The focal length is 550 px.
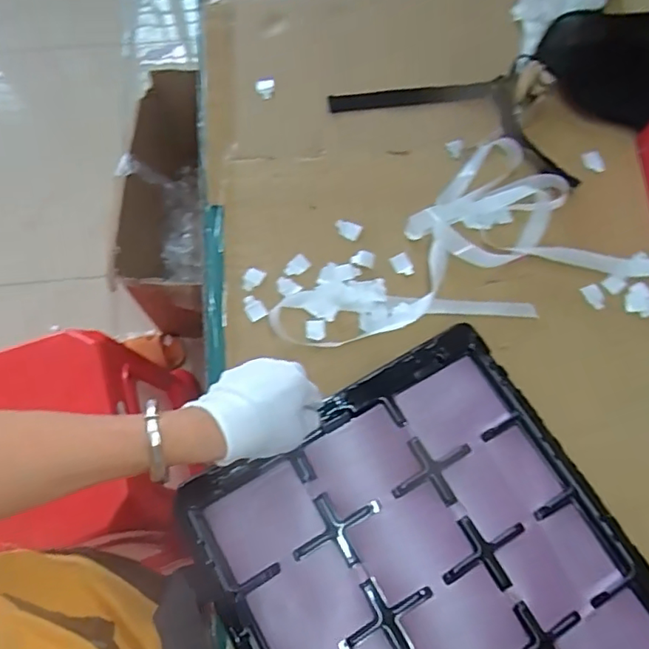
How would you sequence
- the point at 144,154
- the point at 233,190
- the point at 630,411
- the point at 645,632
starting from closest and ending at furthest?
the point at 645,632 → the point at 630,411 → the point at 233,190 → the point at 144,154

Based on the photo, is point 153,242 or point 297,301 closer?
point 297,301

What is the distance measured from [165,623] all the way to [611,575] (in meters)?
0.37

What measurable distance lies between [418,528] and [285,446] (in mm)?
150

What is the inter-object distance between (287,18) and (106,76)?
1365 millimetres

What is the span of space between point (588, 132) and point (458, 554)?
47.1cm

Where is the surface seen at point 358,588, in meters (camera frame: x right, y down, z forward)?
(0.030, 0.227, 0.472)

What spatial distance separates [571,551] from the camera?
474 mm

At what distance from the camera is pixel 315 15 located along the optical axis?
2.246 feet

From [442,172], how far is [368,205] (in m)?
0.09

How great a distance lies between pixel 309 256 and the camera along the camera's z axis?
58.5cm

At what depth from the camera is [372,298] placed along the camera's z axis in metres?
0.56

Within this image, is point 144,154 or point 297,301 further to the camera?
point 144,154

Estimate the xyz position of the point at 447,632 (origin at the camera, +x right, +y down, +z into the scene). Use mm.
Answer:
(102, 256, 456)

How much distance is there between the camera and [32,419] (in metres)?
0.35

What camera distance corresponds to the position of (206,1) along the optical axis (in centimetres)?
71.1

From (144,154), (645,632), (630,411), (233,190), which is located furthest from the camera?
(144,154)

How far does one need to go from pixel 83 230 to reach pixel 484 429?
132.3cm

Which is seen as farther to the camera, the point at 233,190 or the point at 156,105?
the point at 156,105

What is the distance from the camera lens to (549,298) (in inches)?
22.10

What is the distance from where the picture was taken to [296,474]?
0.50 m

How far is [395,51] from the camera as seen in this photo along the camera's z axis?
642 mm

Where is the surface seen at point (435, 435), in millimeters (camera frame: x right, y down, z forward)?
(104, 104, 516)
